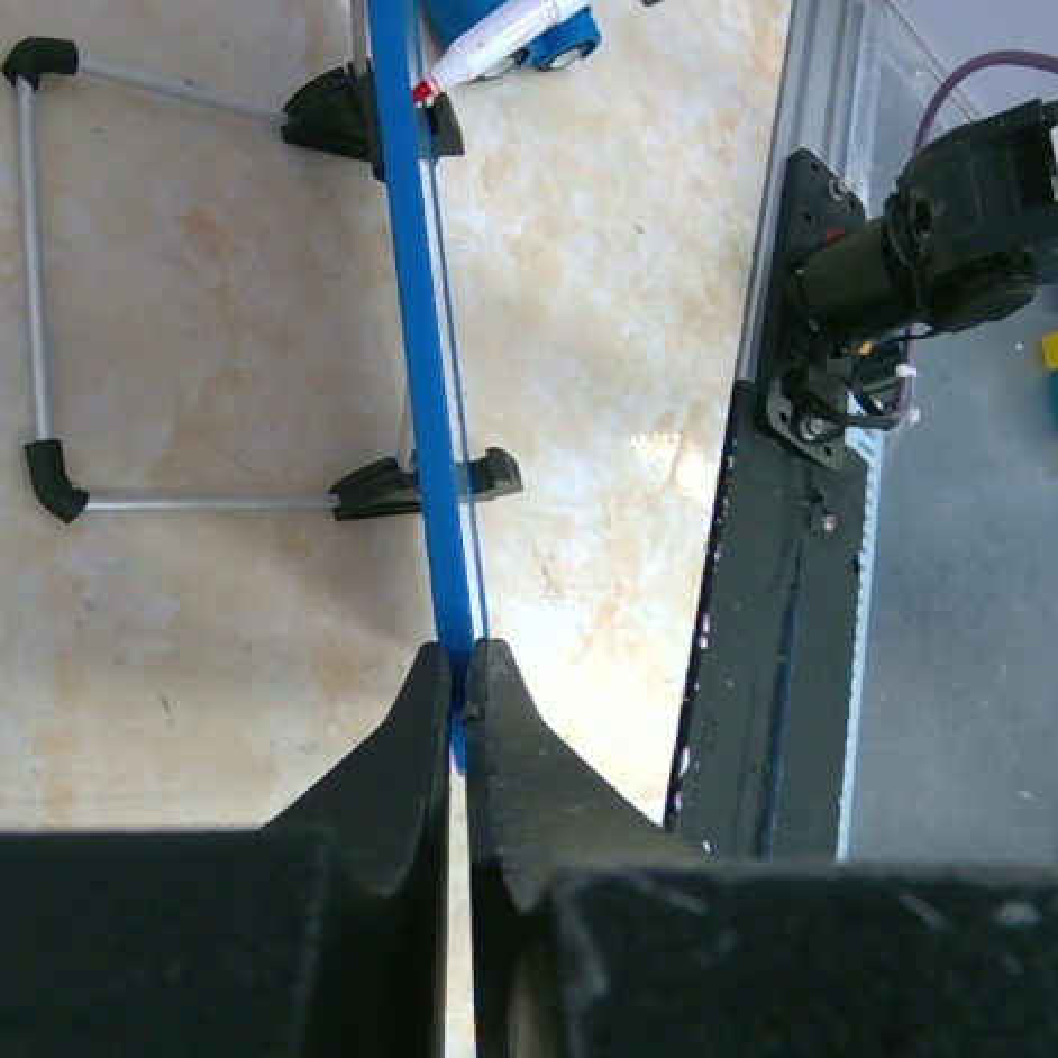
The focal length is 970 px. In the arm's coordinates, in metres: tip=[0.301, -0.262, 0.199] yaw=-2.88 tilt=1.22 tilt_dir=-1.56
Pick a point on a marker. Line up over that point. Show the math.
Marker: at (479, 43)
Going straight down, the gripper lands at: (127, 734)
Gap right in the image ≈ 0.008 m
Gap up in the image ≈ 0.128 m
Image right, in the arm's axes = (cos(yaw), sin(yaw)) = (cos(-2.88), sin(-2.88)) = (-0.966, -0.259)
Image up, in the arm's axes = (-sin(yaw), cos(yaw)) = (0.259, -0.966)
Move = gap right × image right + gap up × image up = 0.008 × (-0.966, -0.259) + 0.128 × (0.259, -0.966) = (0.025, -0.126) m
Target = tip + move = (0.301, -0.262) + (0.025, -0.126) = (0.326, -0.388) m
Distance to move = √(0.025² + (-0.126)²) = 0.128 m
Already lined up (within 0.02 m)? 0.128 ≥ 0.02, so no
